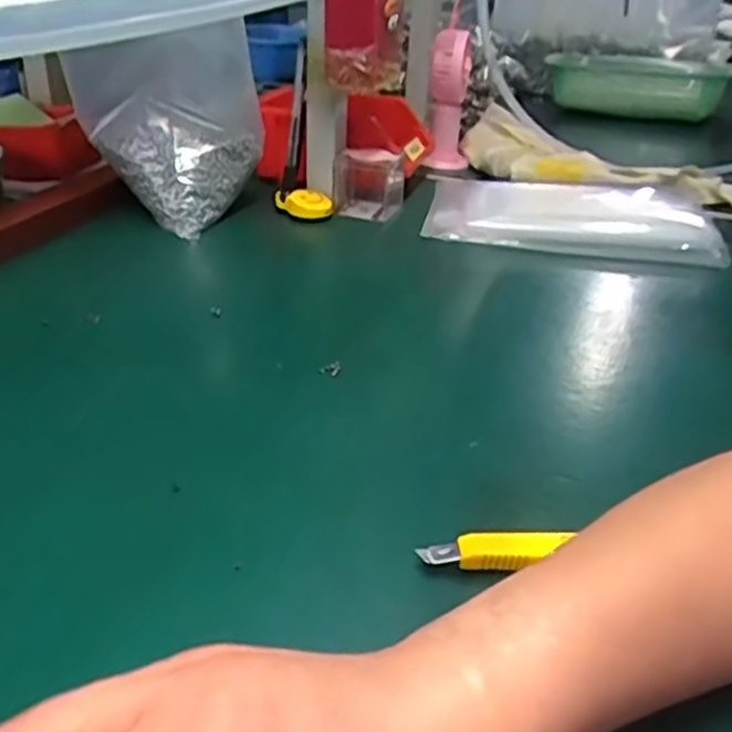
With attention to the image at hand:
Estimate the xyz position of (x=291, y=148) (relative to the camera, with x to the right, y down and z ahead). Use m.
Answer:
(-0.073, -0.212, 0.758)

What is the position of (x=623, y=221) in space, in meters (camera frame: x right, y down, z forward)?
(0.229, -0.129, 0.693)

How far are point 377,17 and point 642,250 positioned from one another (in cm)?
30.8

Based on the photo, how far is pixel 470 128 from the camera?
3.345ft

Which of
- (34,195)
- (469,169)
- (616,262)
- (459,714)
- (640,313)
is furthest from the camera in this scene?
(469,169)

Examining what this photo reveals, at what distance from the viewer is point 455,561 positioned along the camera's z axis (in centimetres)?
33.5

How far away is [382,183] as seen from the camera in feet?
2.456

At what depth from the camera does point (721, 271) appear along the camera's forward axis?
2.112 feet

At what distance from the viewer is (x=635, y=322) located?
561mm

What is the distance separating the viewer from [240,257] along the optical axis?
77.2cm

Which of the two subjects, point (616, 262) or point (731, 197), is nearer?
point (616, 262)

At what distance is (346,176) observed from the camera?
772mm

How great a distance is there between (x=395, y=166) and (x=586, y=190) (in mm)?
191

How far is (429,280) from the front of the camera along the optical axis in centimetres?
70.6

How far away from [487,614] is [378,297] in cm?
52.7

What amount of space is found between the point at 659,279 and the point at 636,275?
0.75 inches

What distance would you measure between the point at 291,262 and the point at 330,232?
0.051m

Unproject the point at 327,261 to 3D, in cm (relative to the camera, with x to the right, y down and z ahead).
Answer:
(-3.7, -10.1, 74.8)

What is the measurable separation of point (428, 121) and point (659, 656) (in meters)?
0.841

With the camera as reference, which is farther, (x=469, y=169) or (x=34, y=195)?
(x=469, y=169)

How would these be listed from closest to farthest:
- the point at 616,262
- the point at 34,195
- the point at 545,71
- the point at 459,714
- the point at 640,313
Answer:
the point at 459,714 → the point at 640,313 → the point at 616,262 → the point at 34,195 → the point at 545,71

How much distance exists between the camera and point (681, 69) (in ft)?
3.906

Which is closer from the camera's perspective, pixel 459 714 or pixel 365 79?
pixel 459 714
